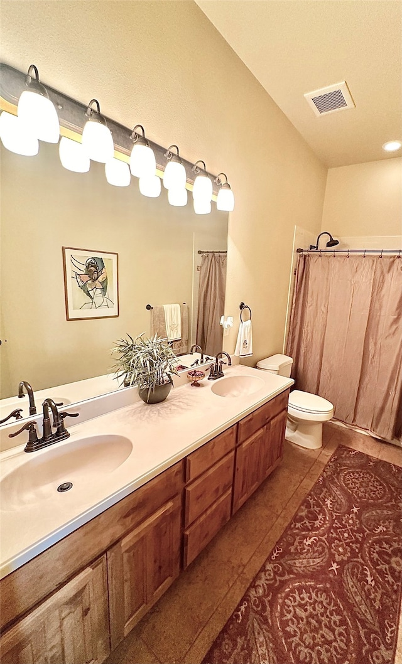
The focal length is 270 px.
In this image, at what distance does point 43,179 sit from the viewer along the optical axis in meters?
1.06

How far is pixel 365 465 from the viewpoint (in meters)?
2.30

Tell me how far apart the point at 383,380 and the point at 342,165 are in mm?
2440

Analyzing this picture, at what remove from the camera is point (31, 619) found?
2.34 ft

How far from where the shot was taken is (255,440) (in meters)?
1.66

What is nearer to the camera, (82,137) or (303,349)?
(82,137)

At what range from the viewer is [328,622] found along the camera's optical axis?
1.21 m

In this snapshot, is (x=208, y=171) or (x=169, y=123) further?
(x=208, y=171)

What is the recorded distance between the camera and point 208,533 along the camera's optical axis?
1.39 metres

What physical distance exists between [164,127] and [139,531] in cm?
188

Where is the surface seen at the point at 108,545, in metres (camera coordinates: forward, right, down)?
(0.88, -0.30, 0.70)

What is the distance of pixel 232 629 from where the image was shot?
1174 mm

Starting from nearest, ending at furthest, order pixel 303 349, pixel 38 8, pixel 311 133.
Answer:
pixel 38 8 → pixel 311 133 → pixel 303 349

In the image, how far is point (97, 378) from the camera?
134 cm

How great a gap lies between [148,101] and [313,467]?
2731 millimetres

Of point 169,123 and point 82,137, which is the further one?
point 169,123

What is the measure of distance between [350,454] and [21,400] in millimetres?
2630

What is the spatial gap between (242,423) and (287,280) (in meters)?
1.92

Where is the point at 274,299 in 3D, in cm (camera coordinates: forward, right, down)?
(273, 75, -33)

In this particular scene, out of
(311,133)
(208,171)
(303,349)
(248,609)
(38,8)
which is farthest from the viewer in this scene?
(303,349)

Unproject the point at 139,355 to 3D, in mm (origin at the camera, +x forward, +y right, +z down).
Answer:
(1407, -325, 124)

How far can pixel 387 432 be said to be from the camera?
2.65 metres

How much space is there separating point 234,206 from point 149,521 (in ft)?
6.46
